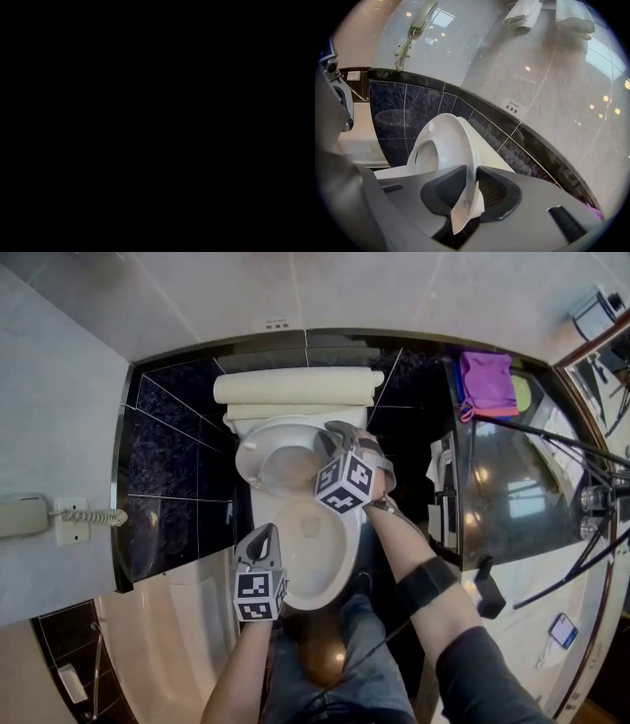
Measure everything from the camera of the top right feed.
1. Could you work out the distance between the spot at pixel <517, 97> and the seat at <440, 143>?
About 28.1 cm
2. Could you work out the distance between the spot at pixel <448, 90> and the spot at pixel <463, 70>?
About 16.7 cm
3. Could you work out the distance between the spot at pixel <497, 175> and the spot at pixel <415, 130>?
About 63.1 cm
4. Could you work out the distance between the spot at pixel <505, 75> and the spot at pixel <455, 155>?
About 34.0 cm
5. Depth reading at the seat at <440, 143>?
About 14.6 cm
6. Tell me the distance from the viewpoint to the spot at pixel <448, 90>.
About 46.4 cm
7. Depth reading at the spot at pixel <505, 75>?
About 25.5 cm
